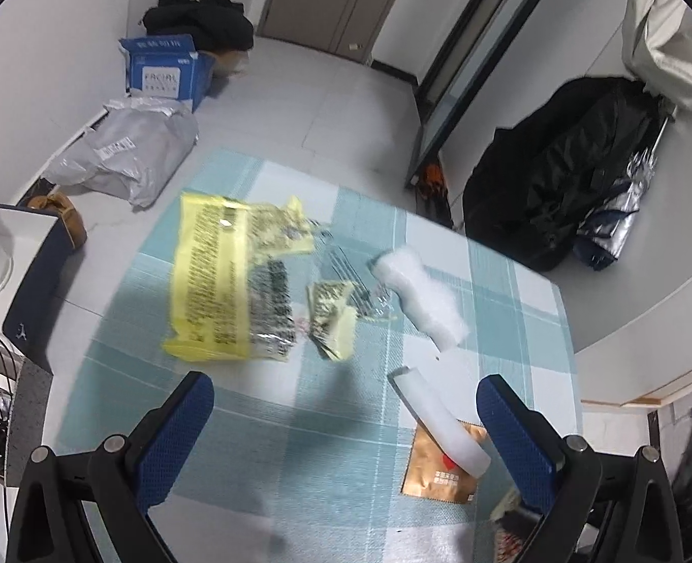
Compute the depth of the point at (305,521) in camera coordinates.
Somewhere near 139 mm.

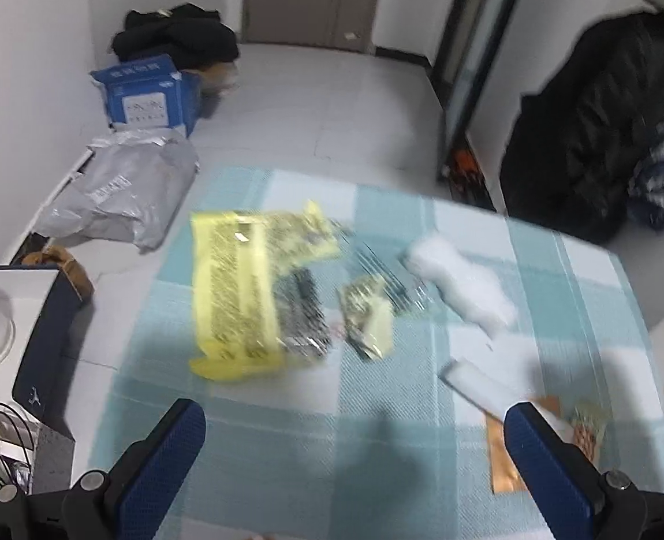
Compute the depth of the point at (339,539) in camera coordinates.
Somewhere near 141 mm.

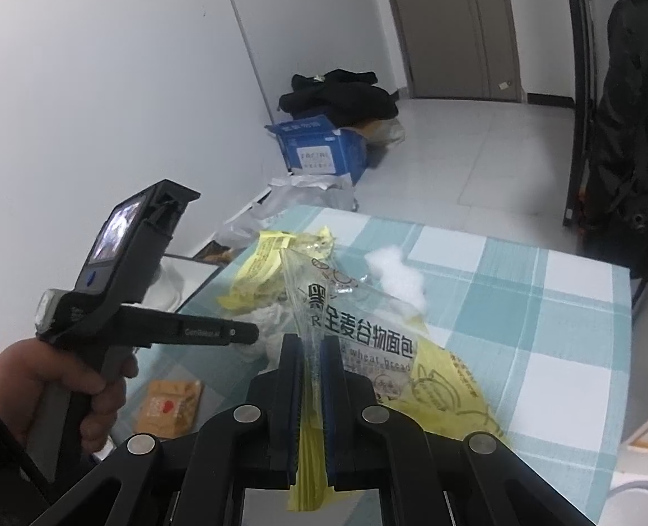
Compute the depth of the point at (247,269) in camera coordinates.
Somewhere near 390 mm.

